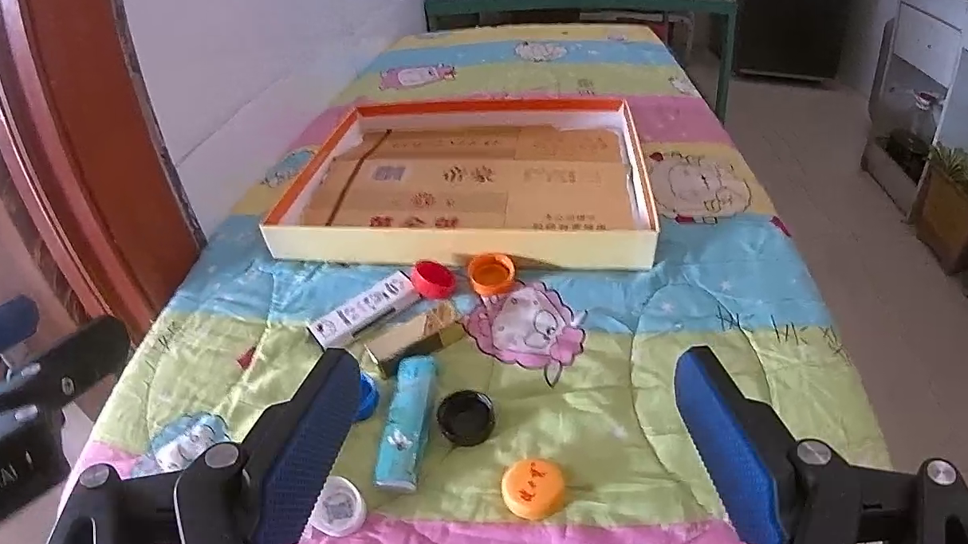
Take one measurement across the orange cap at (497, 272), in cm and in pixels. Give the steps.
Real size ≈ 3.4 cm
Edge pixels: (468, 280), (516, 268)
Size in the image = √((516 - 468)² + (280 - 268)²) = 49 px
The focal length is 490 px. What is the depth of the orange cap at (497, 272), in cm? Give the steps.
Distance = focal length × real size / size in the image = 490 × 3.4 / 49 = 34.0 cm
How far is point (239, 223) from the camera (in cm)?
40.7
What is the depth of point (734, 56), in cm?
203.5
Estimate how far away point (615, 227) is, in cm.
37.8
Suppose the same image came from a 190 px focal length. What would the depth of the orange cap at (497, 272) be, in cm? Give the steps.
Distance = focal length × real size / size in the image = 190 × 3.4 / 49 = 13.2 cm
